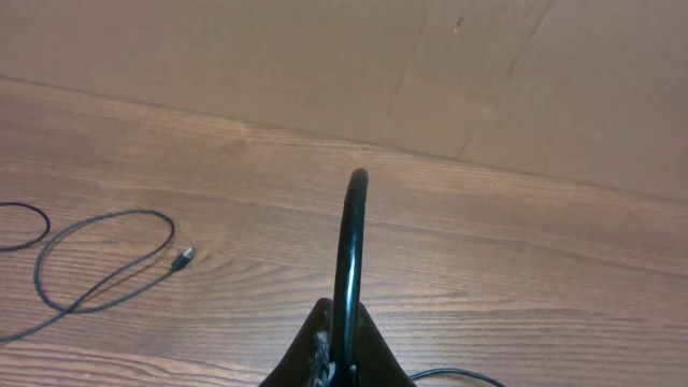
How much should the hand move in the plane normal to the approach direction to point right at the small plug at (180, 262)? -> Left: 19.5 cm, then down: 18.2 cm
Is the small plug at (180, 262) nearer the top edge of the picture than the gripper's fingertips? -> Yes
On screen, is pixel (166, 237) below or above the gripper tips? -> Above
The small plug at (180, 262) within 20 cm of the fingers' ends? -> No
